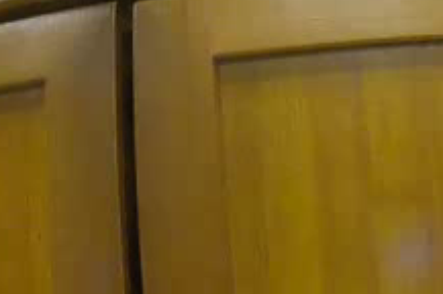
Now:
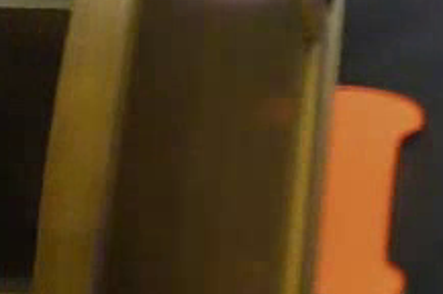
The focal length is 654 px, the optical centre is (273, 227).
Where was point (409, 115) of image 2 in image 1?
out of view
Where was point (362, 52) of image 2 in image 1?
out of view
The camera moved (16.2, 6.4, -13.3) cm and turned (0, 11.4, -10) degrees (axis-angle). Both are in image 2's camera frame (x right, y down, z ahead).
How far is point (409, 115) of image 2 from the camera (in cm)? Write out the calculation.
Match in image 1: out of view, so can't triangulate
Estimated depth ≈ 89.0 cm
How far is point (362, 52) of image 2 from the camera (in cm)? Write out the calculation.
Match in image 1: out of view, so can't triangulate
Estimated depth ≈ 89.1 cm
